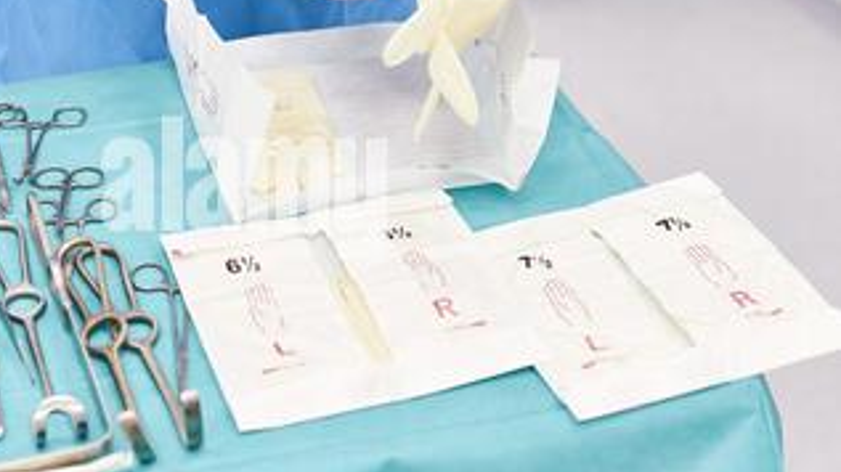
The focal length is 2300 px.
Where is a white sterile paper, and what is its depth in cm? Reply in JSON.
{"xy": [354, 107], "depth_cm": 167.5}
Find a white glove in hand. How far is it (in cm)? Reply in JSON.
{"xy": [460, 11], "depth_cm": 153.9}
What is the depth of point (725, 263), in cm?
152.4
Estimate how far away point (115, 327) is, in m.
1.50
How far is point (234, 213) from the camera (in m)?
1.58
